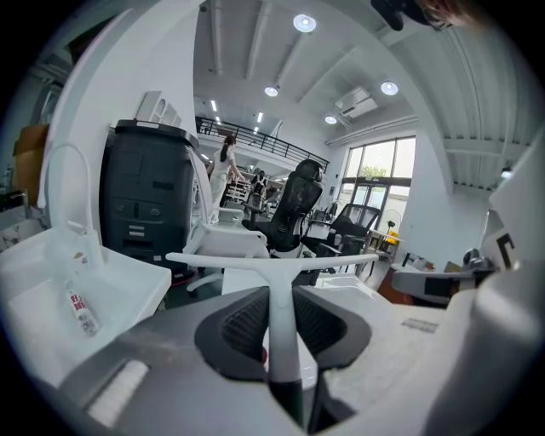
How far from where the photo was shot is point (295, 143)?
5430 mm

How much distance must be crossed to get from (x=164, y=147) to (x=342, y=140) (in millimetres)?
6540

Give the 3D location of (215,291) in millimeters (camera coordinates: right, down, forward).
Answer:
(-430, 516, 821)

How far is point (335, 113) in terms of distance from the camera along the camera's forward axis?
4.05m

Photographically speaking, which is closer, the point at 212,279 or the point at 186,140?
the point at 186,140

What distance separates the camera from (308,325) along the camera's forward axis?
7.7cm

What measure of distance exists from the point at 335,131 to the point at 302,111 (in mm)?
1872

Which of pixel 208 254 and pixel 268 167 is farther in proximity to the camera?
pixel 268 167

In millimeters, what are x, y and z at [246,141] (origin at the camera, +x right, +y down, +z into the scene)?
(-1248, -3492, 5075)

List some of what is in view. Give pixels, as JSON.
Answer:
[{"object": "handle", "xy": [280, 341]}, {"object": "blade", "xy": [273, 261]}]

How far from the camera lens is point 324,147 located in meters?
5.58

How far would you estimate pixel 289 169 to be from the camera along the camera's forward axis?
18.227 feet

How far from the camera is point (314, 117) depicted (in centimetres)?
478.8

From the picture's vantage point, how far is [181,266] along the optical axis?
76.3 centimetres

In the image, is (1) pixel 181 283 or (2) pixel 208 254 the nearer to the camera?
(2) pixel 208 254

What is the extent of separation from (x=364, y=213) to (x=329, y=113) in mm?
5540

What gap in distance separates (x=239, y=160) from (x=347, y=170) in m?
4.87

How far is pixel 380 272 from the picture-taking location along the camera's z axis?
2159mm
